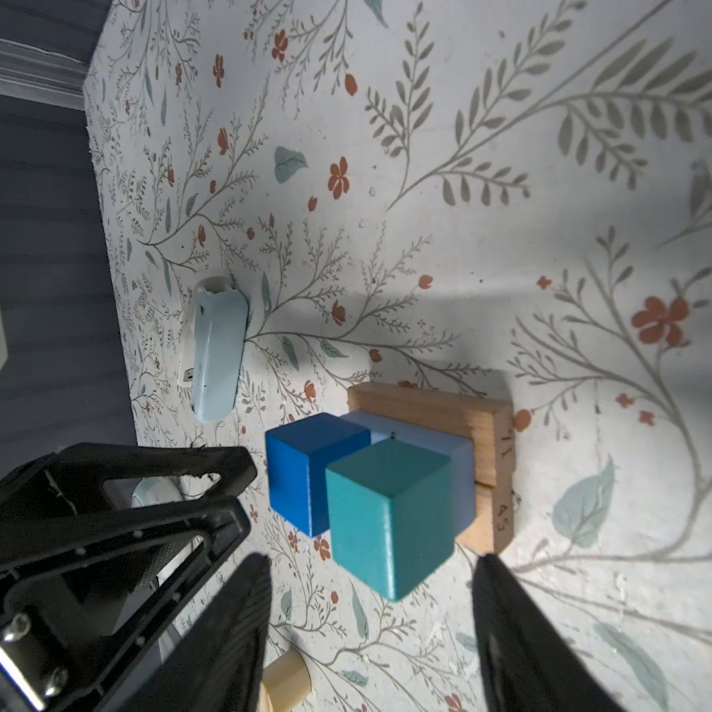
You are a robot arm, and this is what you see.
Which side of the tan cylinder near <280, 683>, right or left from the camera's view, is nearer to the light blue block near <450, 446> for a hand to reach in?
Right.
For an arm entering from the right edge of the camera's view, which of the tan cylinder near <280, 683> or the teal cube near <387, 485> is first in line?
The teal cube.
